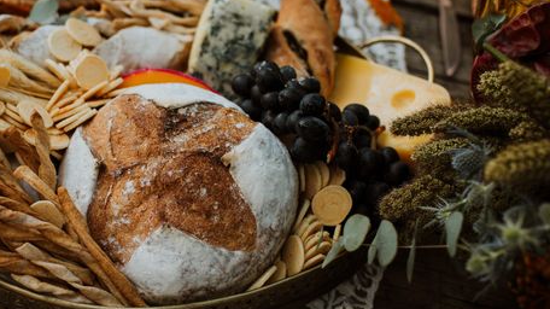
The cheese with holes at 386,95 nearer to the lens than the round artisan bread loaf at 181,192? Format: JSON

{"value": false}

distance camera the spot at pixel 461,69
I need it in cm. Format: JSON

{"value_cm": 133.2}

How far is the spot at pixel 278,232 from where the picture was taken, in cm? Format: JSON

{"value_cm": 99.7}

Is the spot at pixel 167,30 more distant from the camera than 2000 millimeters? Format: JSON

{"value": false}

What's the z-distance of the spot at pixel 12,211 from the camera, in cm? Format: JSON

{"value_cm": 93.6}

